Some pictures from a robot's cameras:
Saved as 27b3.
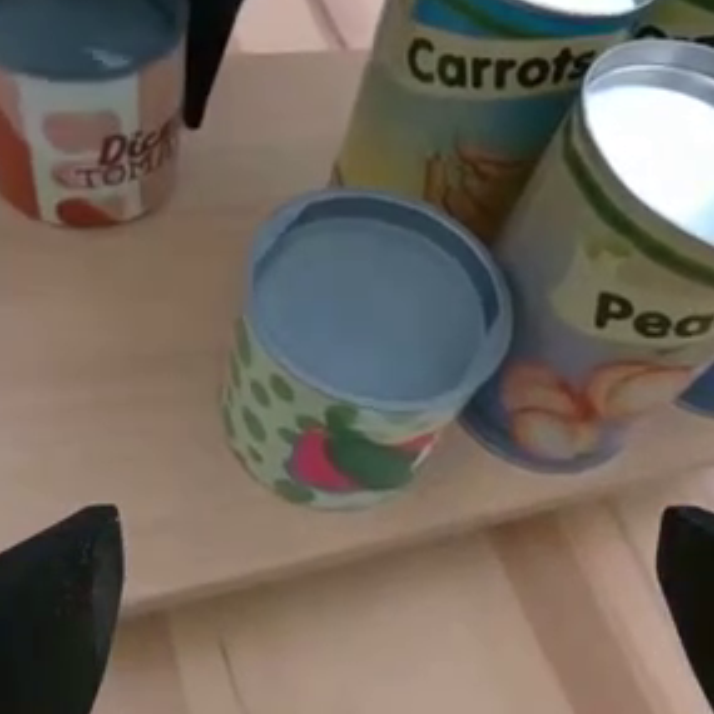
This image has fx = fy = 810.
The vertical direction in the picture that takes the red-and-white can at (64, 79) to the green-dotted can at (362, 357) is down.
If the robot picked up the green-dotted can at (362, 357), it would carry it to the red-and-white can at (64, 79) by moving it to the left in the frame.
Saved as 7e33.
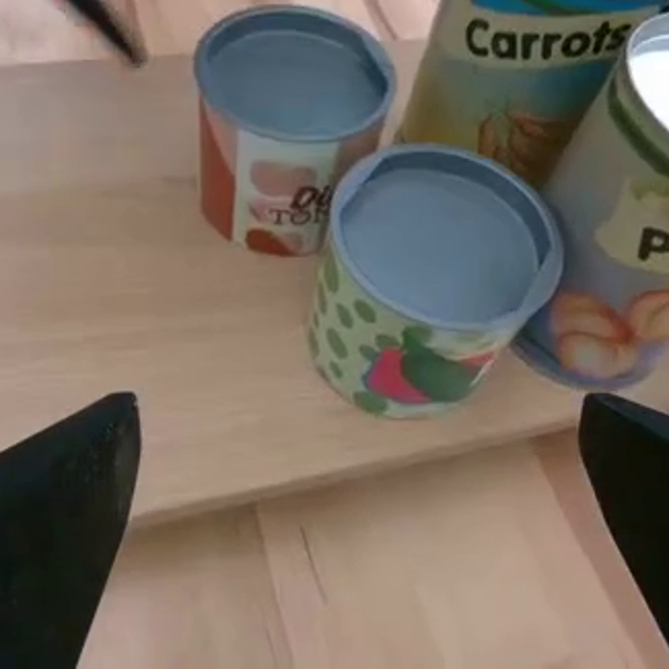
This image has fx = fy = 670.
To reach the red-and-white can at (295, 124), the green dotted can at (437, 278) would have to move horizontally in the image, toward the left.
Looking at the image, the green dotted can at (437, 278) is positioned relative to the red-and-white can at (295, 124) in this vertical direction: down.
